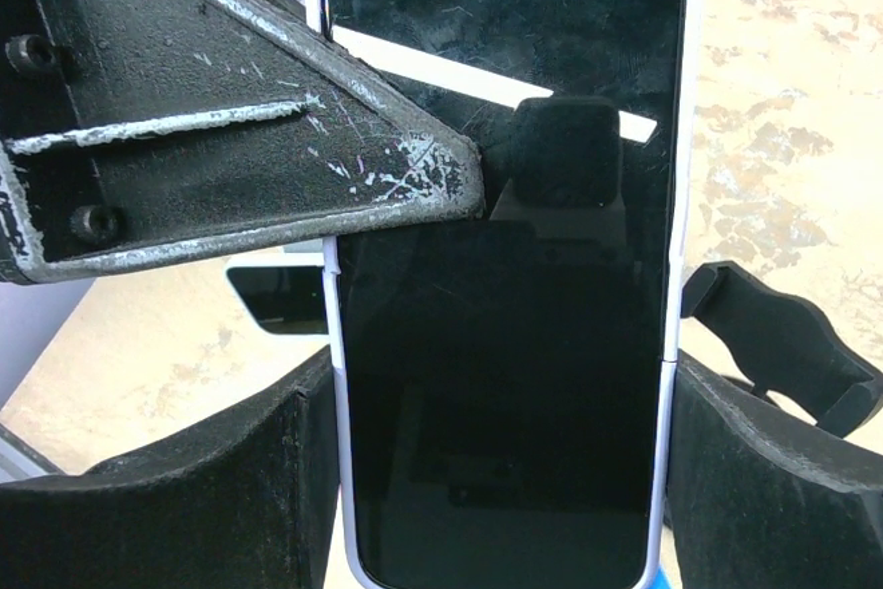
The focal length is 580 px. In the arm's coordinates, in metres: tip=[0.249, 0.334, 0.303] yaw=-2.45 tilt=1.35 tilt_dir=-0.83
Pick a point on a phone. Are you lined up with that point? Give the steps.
Phone: at (502, 313)
Spot straight below the gripper: (504, 356)
Error right in the image ≈ 0.008 m
Error up in the image ≈ -0.003 m
Image right, in the arm's axes = (cos(yaw), sin(yaw)) = (cos(-2.45), sin(-2.45)) = (-0.770, -0.638)
Image up, in the arm's axes = (-sin(yaw), cos(yaw)) = (0.638, -0.770)
Move = error right · image right + error up · image up = 0.008 · (-0.770, -0.638) + (-0.003) · (0.638, -0.770) = (-0.008, -0.003) m
New position = tip + move = (0.249, 0.334) + (-0.008, -0.003) = (0.241, 0.331) m
Distance to move = √((-0.008)² + (-0.003)²) = 0.009 m
Lined up (within 0.02 m)? 0.009 < 0.02, so yes
